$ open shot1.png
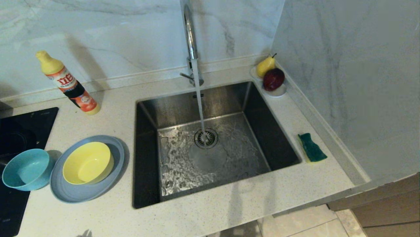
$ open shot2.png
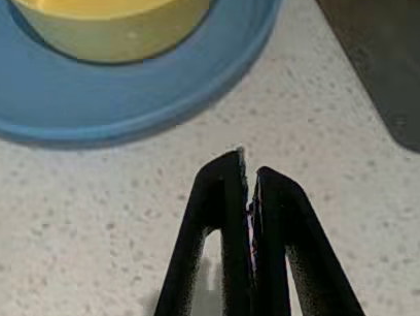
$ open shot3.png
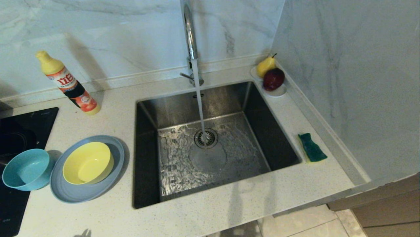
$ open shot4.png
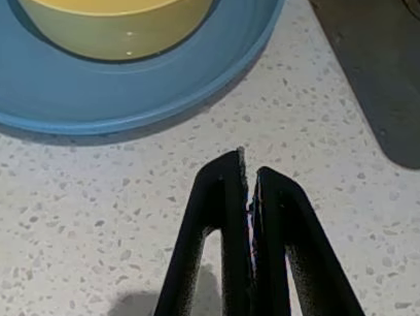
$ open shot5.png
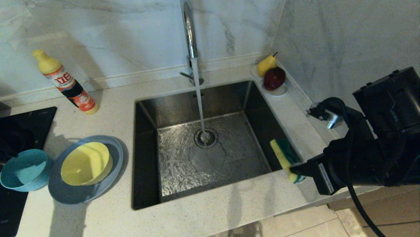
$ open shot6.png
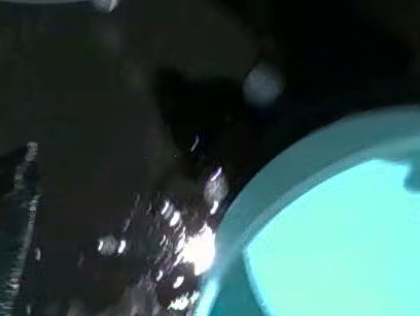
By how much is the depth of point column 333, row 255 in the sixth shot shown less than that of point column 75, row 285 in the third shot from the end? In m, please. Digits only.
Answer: 0.094
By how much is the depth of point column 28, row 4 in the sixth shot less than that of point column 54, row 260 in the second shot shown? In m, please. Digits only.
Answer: 0.105
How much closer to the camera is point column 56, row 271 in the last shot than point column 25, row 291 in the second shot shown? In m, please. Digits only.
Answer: 0.082
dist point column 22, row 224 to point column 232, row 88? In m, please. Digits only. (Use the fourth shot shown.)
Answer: 0.123
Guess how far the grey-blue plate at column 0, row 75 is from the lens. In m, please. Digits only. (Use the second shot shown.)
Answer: 0.330
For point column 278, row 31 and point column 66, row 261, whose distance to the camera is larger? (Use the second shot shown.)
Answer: point column 278, row 31
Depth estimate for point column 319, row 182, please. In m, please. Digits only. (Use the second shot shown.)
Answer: 0.306
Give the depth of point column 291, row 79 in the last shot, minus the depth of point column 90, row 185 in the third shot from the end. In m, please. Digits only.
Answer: -0.125
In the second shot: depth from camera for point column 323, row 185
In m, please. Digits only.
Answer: 0.305
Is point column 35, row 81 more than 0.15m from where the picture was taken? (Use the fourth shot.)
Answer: Yes.
